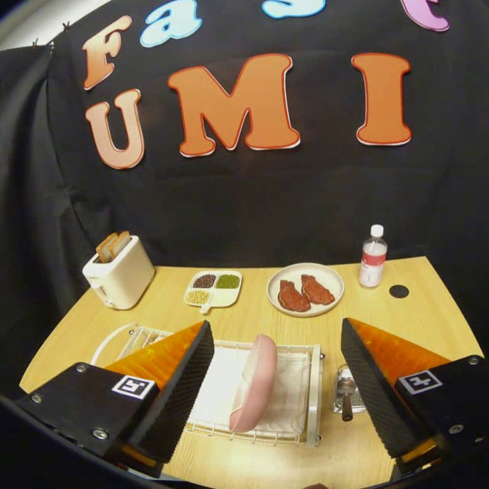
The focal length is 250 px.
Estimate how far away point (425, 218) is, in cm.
65.0
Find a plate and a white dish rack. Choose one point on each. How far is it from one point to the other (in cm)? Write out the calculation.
Plate: at (292, 271), depth ≈ 67.9 cm
White dish rack: at (302, 371), depth ≈ 38.8 cm
Difference across the image ≈ 16.2 cm
Depth difference = 67.9 − 38.8 = 29.1 cm
Distance = √(difference across the image² + depth difference²) = √(16.2² + 29.1²) = 33.3 cm
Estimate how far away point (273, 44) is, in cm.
47.7
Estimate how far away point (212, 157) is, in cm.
66.8
